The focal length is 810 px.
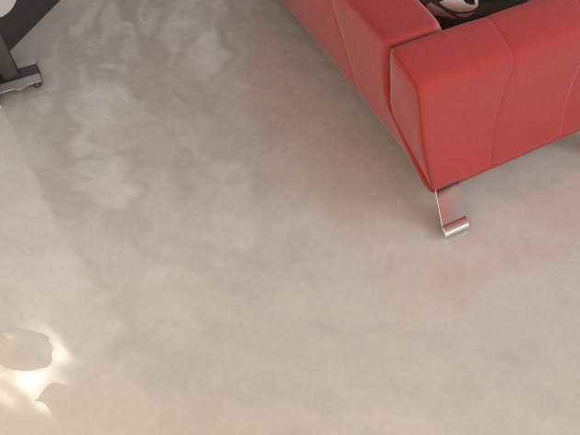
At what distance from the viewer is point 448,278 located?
2761mm

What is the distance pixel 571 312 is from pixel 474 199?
572mm

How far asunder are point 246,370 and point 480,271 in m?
0.87

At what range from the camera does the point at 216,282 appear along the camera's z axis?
2846 mm

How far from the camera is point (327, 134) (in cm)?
327

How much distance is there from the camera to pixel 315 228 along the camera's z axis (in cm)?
296

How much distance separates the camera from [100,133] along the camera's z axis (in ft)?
11.1

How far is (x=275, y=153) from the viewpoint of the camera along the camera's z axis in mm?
3224

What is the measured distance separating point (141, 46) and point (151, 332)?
155cm

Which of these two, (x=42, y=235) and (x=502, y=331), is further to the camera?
(x=42, y=235)

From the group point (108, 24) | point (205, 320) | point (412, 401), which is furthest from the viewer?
point (108, 24)

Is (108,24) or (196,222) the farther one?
(108,24)

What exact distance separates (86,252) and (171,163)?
0.50m

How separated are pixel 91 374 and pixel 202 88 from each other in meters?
1.39

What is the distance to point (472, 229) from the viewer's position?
9.47ft

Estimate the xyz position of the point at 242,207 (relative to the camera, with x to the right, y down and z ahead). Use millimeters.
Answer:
(-178, -37, 3059)

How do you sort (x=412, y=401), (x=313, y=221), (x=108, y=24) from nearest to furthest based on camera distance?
(x=412, y=401) < (x=313, y=221) < (x=108, y=24)

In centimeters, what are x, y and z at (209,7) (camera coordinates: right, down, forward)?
(-38, -99, 388)

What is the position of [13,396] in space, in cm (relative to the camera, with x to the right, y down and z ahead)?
(-89, 58, 263)

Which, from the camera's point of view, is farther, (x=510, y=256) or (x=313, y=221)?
(x=313, y=221)

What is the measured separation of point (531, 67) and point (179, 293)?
139 cm

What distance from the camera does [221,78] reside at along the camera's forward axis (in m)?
3.54

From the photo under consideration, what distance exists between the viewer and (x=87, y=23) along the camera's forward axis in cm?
389
